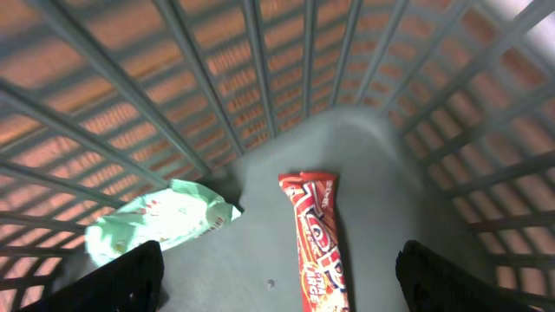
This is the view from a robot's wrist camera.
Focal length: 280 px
1. how far ahead along the gripper direction is the snack packet at <309, 186>
A. 11.2 in
B. 5.6 in
B.
2. What is the depth gap between the gripper fingertips and the pale green packet at <172, 215>, along the approach direction only?
A. 4.3 in
B. 6.2 in
A.
3. need to line the fingers up with the snack packet at <309, 186>, which way, left or right?
A. left
B. right
B.
4. Can you confirm the pale green packet at <172, 215> lies to the right of the end effector?
A. No
B. Yes
A.
